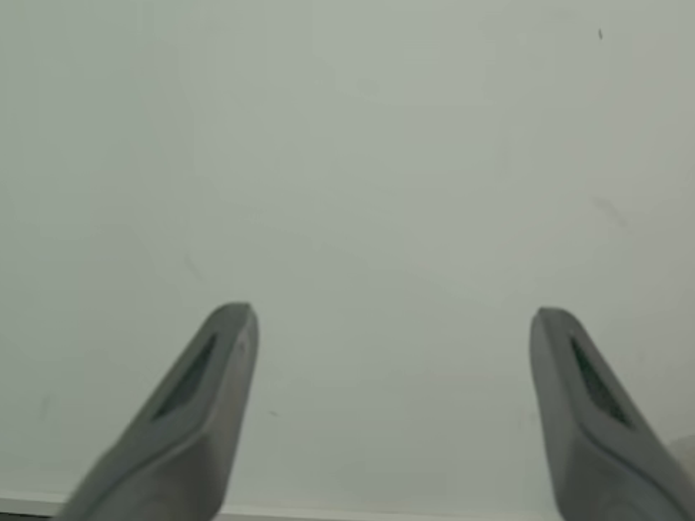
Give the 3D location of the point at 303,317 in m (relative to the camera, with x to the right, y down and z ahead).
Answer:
(-0.047, 0.060, 0.744)

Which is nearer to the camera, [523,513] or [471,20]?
[471,20]

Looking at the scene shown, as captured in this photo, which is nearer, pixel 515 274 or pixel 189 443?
pixel 189 443

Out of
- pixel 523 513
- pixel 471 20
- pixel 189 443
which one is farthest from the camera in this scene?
pixel 523 513

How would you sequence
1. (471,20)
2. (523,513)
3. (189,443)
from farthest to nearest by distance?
(523,513)
(471,20)
(189,443)

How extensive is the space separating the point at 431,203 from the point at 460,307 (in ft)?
0.367

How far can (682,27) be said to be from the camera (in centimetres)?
58.7

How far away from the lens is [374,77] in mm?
656

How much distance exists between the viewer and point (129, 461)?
8.0 centimetres

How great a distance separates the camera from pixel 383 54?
0.647m

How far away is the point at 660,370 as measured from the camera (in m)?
0.683

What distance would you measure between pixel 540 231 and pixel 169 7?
40.9 cm

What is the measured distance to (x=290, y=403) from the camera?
0.779m

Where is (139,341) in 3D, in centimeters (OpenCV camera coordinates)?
(-23.1, 9.1, 79.3)

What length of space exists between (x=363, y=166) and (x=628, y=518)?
0.623 meters

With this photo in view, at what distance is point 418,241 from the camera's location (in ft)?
2.277

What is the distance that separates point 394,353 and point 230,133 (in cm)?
27.8

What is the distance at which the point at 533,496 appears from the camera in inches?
29.74

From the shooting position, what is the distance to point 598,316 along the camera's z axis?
2.225 ft

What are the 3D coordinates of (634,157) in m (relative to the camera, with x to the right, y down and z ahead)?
(0.263, -0.095, 0.628)

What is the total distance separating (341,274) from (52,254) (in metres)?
0.318

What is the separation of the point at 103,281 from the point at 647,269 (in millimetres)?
566

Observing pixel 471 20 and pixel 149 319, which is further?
pixel 149 319
